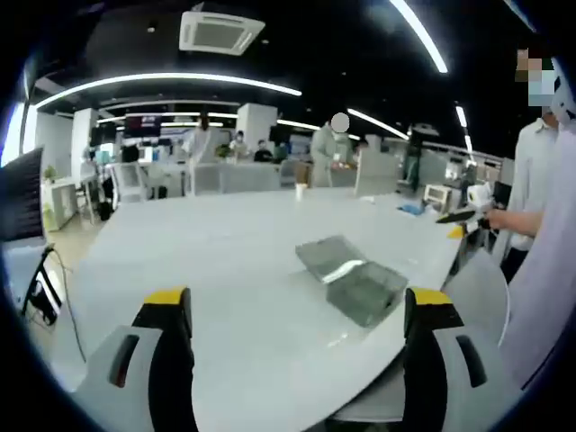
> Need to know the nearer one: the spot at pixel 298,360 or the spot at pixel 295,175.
spot at pixel 298,360
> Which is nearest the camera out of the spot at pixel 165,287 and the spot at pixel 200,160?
spot at pixel 165,287
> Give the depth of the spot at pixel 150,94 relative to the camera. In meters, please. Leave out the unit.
3.212
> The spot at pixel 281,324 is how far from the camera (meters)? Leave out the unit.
0.295
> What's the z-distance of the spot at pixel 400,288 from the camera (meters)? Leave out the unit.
0.337
